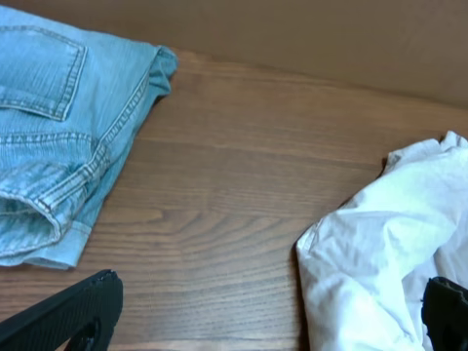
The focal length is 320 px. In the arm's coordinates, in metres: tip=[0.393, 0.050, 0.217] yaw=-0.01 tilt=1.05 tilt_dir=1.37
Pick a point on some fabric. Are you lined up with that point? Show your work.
Fabric: at (64, 83)
Spot straight below the gripper: (195, 344)
Gap right in the image ≈ -0.164 m
Gap up in the image ≈ 0.223 m
Image right, in the arm's axes = (cos(yaw), sin(yaw)) = (cos(-0.01), sin(-0.01)) = (1.000, -0.010)
Image up, in the arm's axes = (-sin(yaw), cos(yaw)) = (0.010, 1.000)
Move = gap right × image right + gap up × image up = -0.164 × (1.000, -0.010) + 0.223 × (0.010, 1.000) = (-0.162, 0.225) m
Target = tip + move = (0.393, 0.050) + (-0.162, 0.225) = (0.231, 0.275) m
Length of the move = √((-0.162)² + 0.225²) = 0.277 m
Lined up (within 0.02 m)? 0.277 ≥ 0.02, so no
